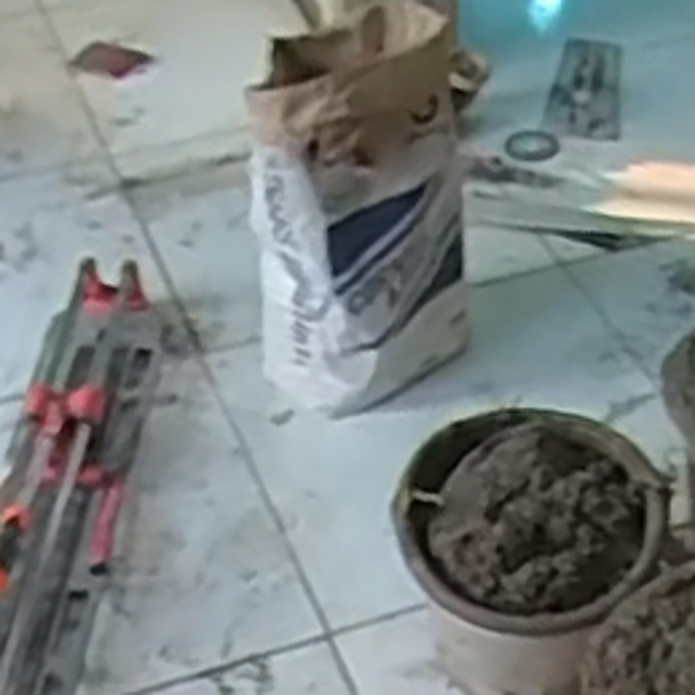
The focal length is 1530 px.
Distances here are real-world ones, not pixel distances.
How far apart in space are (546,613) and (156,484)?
61.0 cm

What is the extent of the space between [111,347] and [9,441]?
189mm

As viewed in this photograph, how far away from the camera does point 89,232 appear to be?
2.31 m

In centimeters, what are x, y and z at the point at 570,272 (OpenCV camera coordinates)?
(31.2, -10.5, 213.5)

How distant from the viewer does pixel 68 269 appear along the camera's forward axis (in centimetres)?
223.5

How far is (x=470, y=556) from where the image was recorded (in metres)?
1.40

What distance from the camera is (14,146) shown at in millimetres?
2575

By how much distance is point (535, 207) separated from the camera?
2251 millimetres

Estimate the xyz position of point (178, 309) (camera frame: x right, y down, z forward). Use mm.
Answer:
(-233, -51, 2158)

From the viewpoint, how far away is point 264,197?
1.74 metres

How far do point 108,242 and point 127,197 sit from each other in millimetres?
110

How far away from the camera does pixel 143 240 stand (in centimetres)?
228.4

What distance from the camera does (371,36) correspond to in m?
1.93

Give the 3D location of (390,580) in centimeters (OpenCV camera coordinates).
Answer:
(4.7, 25.8, 168.0)

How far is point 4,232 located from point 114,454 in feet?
2.07

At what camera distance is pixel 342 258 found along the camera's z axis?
176.6 cm
